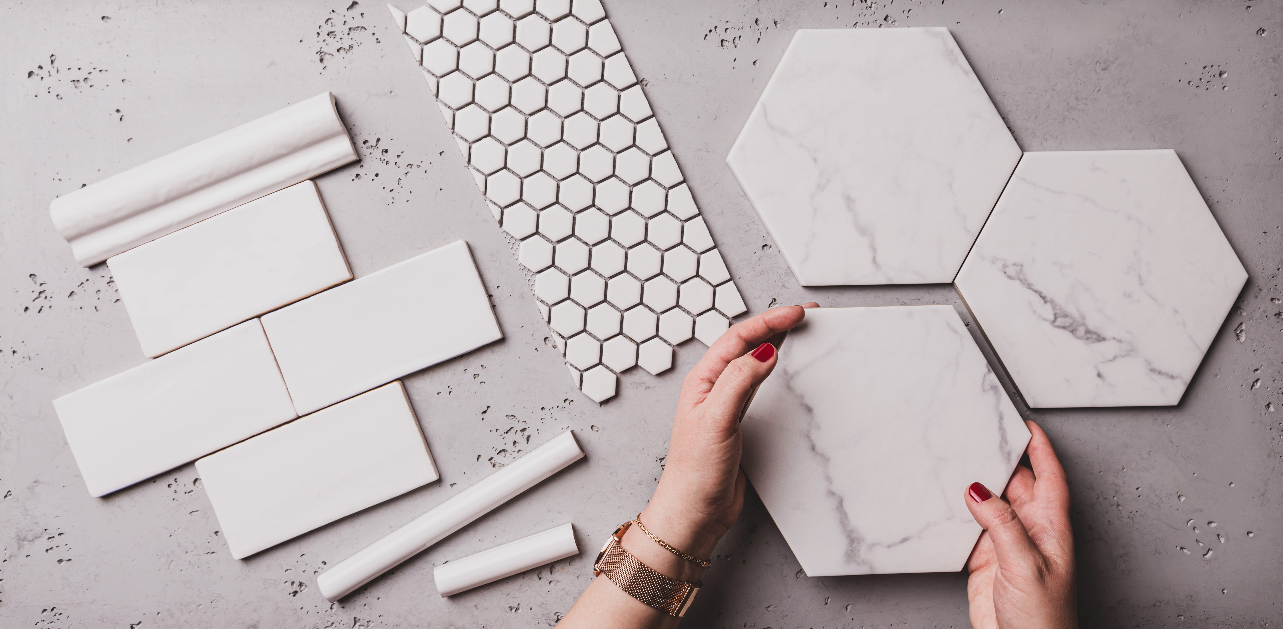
Let's figure out how wide the rectangular white ceramic tile at pixel (x=203, y=180) is.
[A] 1.4 centimetres
[B] 4.5 centimetres
[C] 2.5 centimetres
[D] 0.7 centimetres

B

Grasp planning: width of the hexagonal marble tile at pixel (x=880, y=439)?
[A] 9.2 centimetres
[B] 18.3 centimetres

B

Please determine how far apart the rectangular white ceramic tile at pixel (x=203, y=180) and the gold chain bracelet at pixel (x=670, y=546) are.
[A] 37.1 centimetres
[B] 20.1 centimetres
[C] 68.7 centimetres

A

Among the gold mesh watch and the rectangular white ceramic tile at pixel (x=203, y=180), which one is larger lengthwise?
[A] the gold mesh watch
[B] the rectangular white ceramic tile

B

Longest side of the gold chain bracelet — how long?
[A] 11.1 centimetres
[B] 2.8 centimetres
[C] 5.6 centimetres
[D] 22.1 centimetres

C

